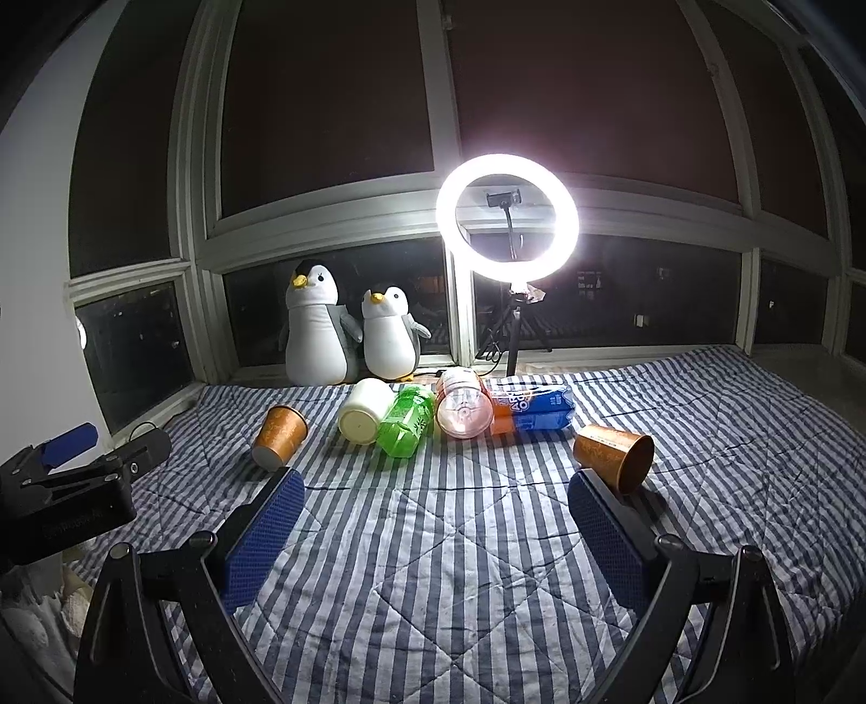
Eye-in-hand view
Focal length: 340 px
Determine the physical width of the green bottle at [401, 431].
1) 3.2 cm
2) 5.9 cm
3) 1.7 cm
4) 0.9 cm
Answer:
2
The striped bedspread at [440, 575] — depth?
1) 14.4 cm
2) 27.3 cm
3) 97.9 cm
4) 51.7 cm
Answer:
2
